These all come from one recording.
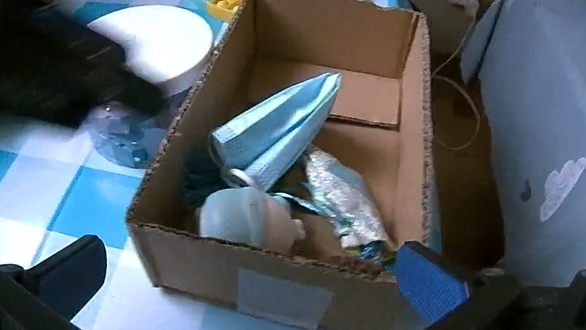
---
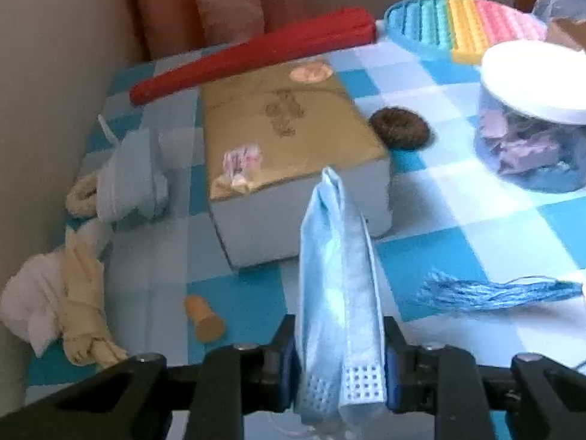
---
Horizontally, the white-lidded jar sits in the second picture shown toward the right.
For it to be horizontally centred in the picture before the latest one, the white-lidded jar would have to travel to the right.
